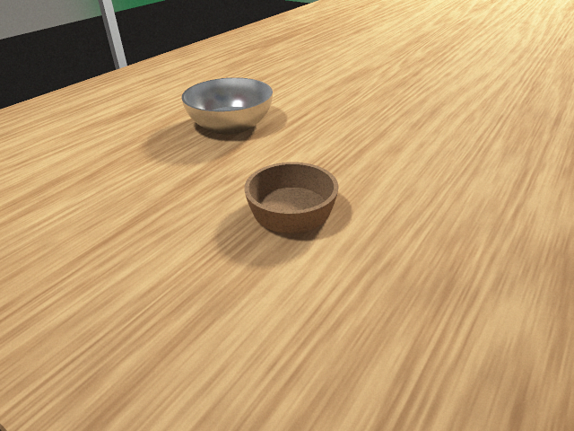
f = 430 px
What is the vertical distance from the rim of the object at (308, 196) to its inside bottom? 26 millimetres
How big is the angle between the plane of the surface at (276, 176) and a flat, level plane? 77 degrees
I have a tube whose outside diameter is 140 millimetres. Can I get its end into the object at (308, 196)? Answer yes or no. no
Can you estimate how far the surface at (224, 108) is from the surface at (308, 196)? 258 millimetres
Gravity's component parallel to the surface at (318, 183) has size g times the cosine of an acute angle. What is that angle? 15 degrees
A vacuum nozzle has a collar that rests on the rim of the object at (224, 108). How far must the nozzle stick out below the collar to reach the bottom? 37 millimetres
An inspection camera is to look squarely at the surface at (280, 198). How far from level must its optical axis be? 90 degrees
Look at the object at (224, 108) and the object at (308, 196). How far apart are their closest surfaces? 120 millimetres
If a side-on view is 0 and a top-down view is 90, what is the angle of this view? 37 degrees
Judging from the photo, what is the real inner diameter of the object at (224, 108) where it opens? 119 millimetres
